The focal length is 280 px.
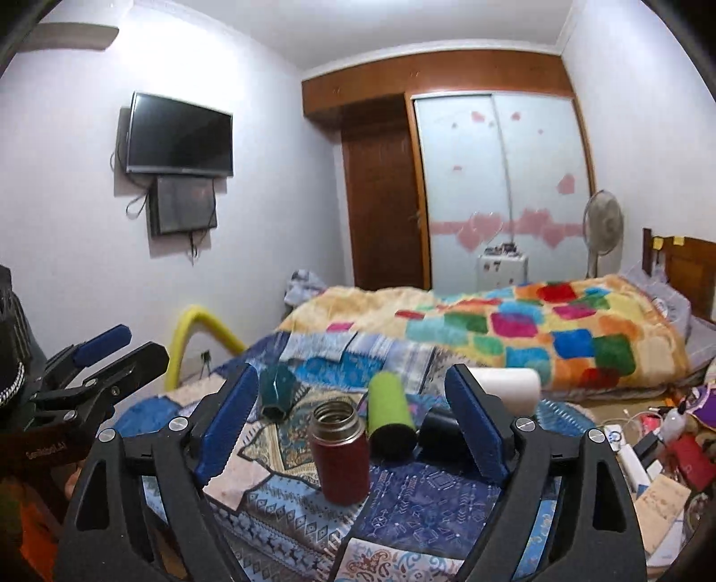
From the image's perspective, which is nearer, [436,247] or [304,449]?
[304,449]

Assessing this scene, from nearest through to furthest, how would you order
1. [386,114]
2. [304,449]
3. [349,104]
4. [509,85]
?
[304,449] → [509,85] → [349,104] → [386,114]

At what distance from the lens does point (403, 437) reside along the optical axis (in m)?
0.320

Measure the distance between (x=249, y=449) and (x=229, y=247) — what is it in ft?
4.762

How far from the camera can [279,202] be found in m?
2.022

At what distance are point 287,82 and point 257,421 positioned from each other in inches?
106.10

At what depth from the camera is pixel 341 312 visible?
1.013 meters

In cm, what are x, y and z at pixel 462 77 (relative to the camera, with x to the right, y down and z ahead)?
(93.3, -182.8, 162.5)

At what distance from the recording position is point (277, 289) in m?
2.015

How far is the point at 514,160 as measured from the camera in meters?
1.710

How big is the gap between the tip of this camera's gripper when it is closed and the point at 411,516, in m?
0.233

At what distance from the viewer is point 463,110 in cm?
175.6

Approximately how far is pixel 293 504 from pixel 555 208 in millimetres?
2384

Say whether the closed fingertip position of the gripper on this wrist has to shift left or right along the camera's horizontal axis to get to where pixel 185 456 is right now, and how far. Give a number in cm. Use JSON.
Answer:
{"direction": "left", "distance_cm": 5.2}

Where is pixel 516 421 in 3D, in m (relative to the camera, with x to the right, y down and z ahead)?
(0.057, 0.042, 0.075)

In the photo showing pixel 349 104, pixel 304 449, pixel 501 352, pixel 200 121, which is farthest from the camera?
pixel 349 104

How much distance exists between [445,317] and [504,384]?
0.499m

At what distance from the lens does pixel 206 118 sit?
3.871 feet

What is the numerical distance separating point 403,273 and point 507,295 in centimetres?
191.5

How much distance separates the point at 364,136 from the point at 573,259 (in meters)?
2.438

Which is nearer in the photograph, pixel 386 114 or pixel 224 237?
pixel 224 237

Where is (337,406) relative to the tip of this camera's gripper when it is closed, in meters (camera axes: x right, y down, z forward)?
(-0.014, 0.077, 0.141)

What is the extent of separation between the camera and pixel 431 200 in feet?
6.867

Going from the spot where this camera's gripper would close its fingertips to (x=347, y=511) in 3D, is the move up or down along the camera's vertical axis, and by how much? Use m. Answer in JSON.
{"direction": "down", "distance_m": 0.207}

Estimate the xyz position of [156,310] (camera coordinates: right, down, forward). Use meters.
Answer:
(-0.942, 0.066, 1.108)

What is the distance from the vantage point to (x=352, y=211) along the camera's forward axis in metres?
2.991

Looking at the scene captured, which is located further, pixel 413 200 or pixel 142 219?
pixel 413 200
